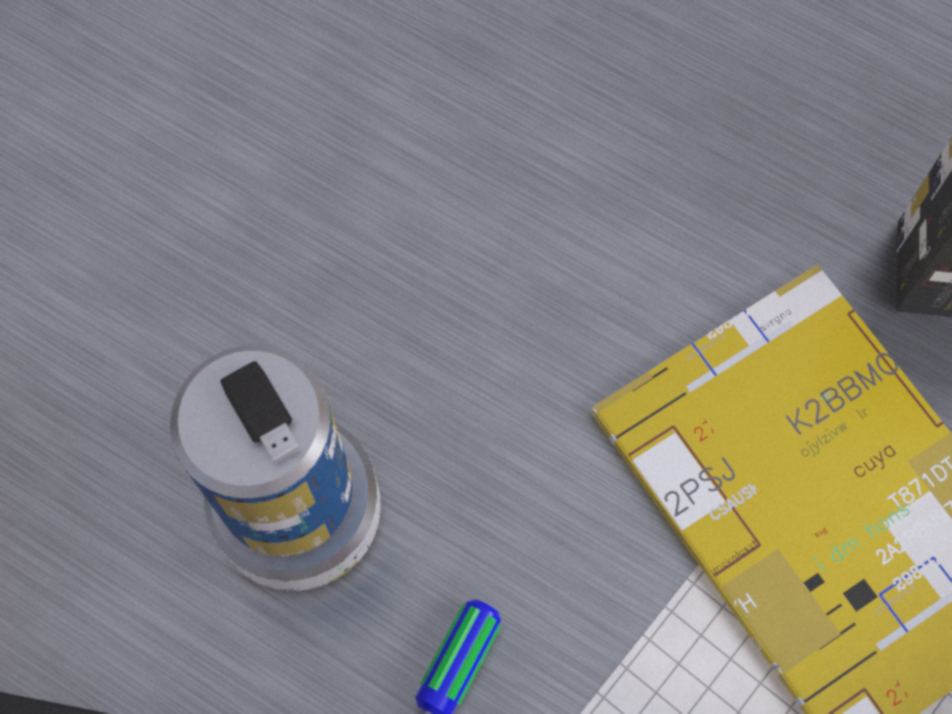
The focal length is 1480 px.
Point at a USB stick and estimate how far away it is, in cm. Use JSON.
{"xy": [261, 410], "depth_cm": 60.1}
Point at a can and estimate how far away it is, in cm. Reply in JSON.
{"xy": [245, 469], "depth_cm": 60.0}
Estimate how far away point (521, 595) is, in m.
0.740
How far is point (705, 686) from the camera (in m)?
0.724
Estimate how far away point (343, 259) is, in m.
0.801
